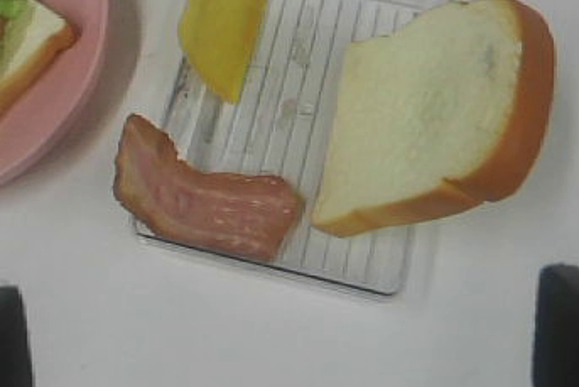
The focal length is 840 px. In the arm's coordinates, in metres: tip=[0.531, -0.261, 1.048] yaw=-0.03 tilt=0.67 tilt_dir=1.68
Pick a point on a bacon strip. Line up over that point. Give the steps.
Bacon strip: pixel (233, 213)
Spot straight below the gripper: (322, 365)
Offset right in the image ≈ -0.044 m
Offset up in the image ≈ 0.075 m
Image right, in the arm's axes = (cos(yaw), sin(yaw)) = (cos(-0.03), sin(-0.03)) = (1.000, -0.030)
Image up, in the arm's axes = (-sin(yaw), cos(yaw)) = (0.030, 1.000)
Move = offset right × image right + offset up × image up = -0.044 × (1.000, -0.030) + 0.075 × (0.030, 1.000) = (-0.042, 0.076) m
Goal = tip + move = (0.531, -0.261) + (-0.042, 0.076) = (0.489, -0.185) m
Distance to move = √((-0.042)² + 0.076²) = 0.087 m
Lined up before moving (within 0.02 m)? 0.087 ≥ 0.02, so no
